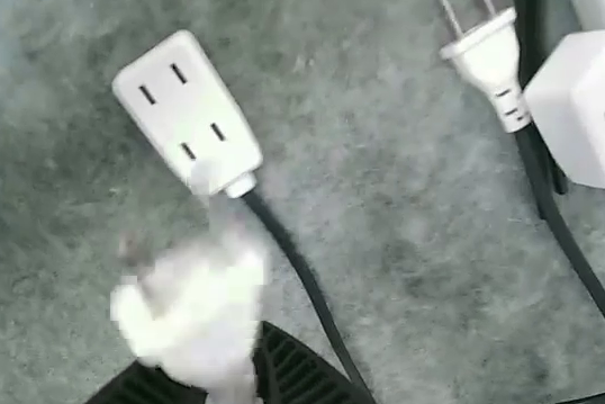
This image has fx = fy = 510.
For grasp planning: is the width of the white outlet socket less than 49mm? (yes/no) Answer: Yes
The blurred white two-prong plug is the target. Does the white outlet socket need to go farther from the camera or closer to it to reach it? Answer with one word. Answer: closer
which way must the blurred white two-prong plug travel sideways to end up centred in the photo? Answer: right
